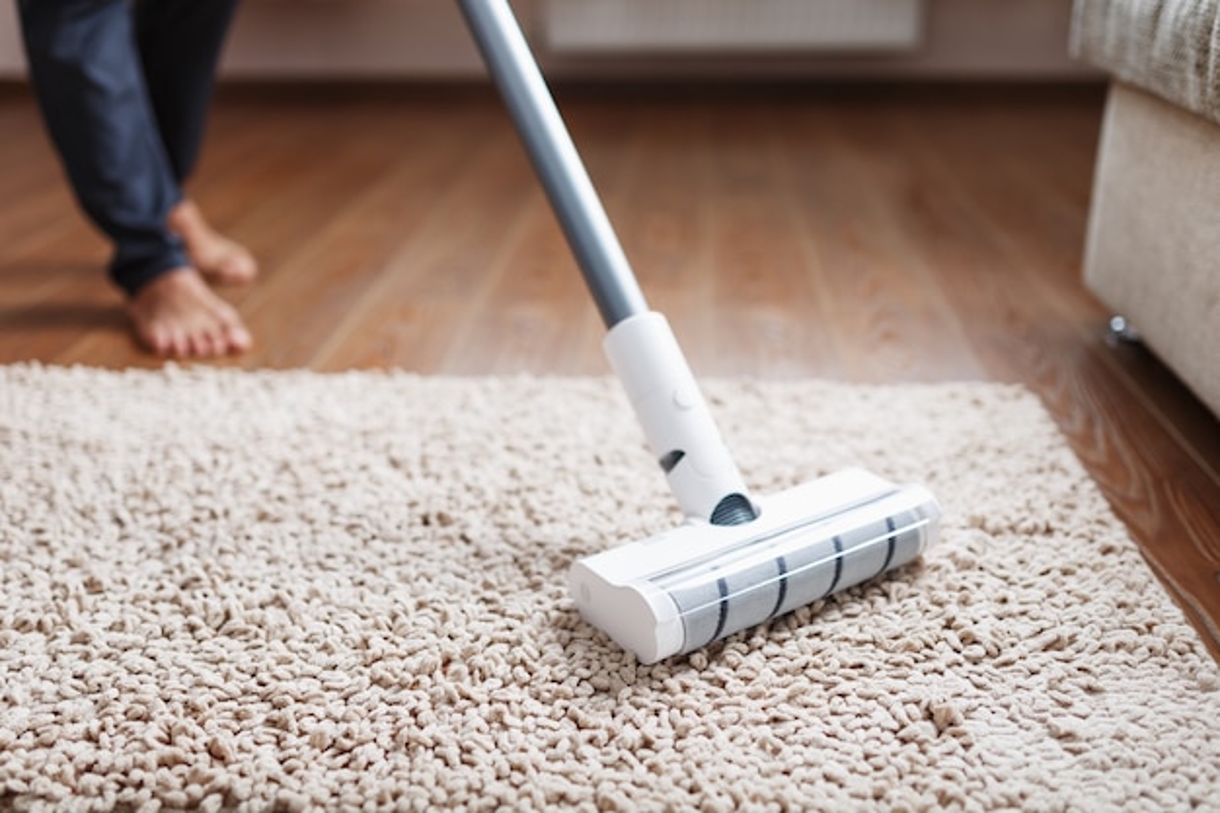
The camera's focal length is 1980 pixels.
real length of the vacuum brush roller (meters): 0.2
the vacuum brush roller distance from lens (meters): 1.2
